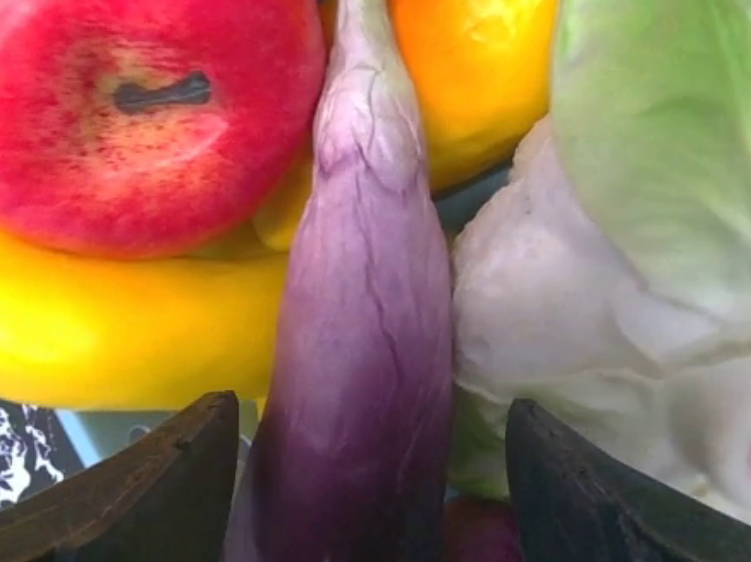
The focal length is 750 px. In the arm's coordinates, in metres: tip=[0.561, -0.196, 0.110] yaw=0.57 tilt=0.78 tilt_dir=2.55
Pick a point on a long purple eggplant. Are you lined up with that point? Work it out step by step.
Long purple eggplant: pixel (330, 557)
Where the gripper would land if it went straight down: (368, 413)
Offset right in the picture ≈ 0.002 m
Offset up in the picture ≈ -0.019 m
Picture right, in the arm's axes = (cos(yaw), sin(yaw)) = (cos(0.57), sin(0.57)) = (0.842, 0.540)
Picture up, in the arm's axes = (-sin(yaw), cos(yaw)) = (-0.540, 0.842)
Move = offset right × picture right + offset up × picture up = 0.002 × (0.842, 0.540) + (-0.019) × (-0.540, 0.842) = (0.012, -0.015) m
Goal = tip + move = (0.561, -0.196) + (0.012, -0.015) = (0.573, -0.211) m
Length of the move = √(0.012² + (-0.015)²) = 0.019 m
Lined up (within 0.02 m)? 0.019 < 0.02, so yes
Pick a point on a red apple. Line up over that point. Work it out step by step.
Red apple: pixel (107, 52)
Where the gripper would land if it went straight down: (368, 413)
Offset right in the picture ≈ -0.033 m
Offset up in the picture ≈ 0.066 m
Picture right, in the arm's axes = (cos(yaw), sin(yaw)) = (cos(0.57), sin(0.57)) = (0.842, 0.540)
Picture up, in the arm's axes = (-sin(yaw), cos(yaw)) = (-0.540, 0.842)
Move = offset right × picture right + offset up × picture up = -0.033 × (0.842, 0.540) + 0.066 × (-0.540, 0.842) = (-0.063, 0.038) m
Goal = tip + move = (0.561, -0.196) + (-0.063, 0.038) = (0.498, -0.158) m
Length of the move = √((-0.063)² + 0.038²) = 0.074 m
Lined up already (within 0.02 m)? 0.074 ≥ 0.02, so no
